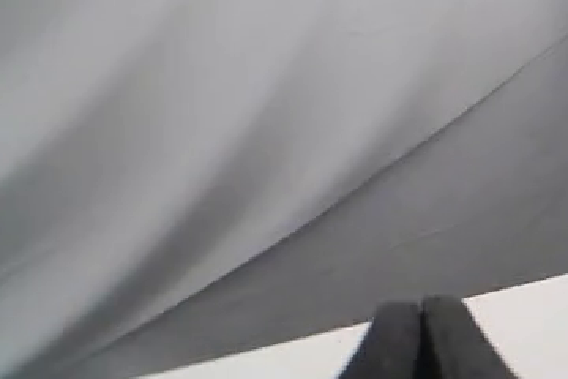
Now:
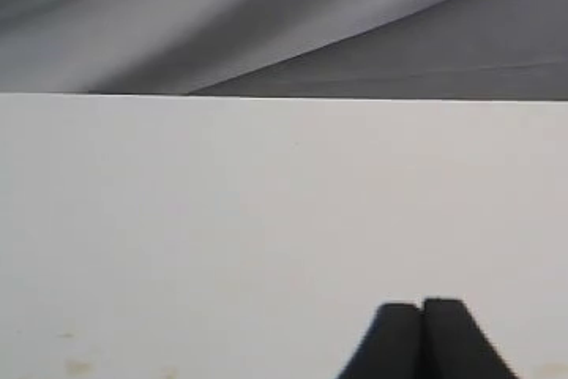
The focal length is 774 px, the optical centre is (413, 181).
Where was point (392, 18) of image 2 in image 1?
[288, 231]
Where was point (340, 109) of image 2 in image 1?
[263, 364]
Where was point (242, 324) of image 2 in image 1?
out of view
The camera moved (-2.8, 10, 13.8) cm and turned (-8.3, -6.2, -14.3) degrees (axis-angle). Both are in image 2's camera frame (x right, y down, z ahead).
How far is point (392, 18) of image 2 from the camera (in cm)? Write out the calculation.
In image 1: (288, 231)
Lens distortion: small
With the camera's turn undone = (288, 231) rotated by (8.3, 6.2, 14.3) degrees = (377, 98)
Shift in y = 98 − 18 = 80 px
Pixels from centre = 98 − 181 = -83 px
Depth = (focal length × move down − pixels from centre × move ahead) ÷ shift = (774 × 10 − (-83) × 13.8) ÷ 80 = (7740 − (-1145.4)) ÷ 80 = 8885.4 ÷ 80 = 111.1 cm
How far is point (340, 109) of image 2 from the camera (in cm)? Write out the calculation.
In image 1: (263, 364)
Lens distortion: small
With the camera's turn undone = (263, 364) rotated by (8.3, 6.2, 14.3) degrees = (325, 217)
Shift in y = 217 − 109 = 108 px
Pixels from centre = 217 − 181 = 36 px
Depth = (focal length × move down − pixels from centre × move ahead) ÷ shift = (774 × 10 − 36 × 13.8) ÷ 108 = (7740 − 496.8) ÷ 108 = 7243.2 ÷ 108 = 67.1 cm
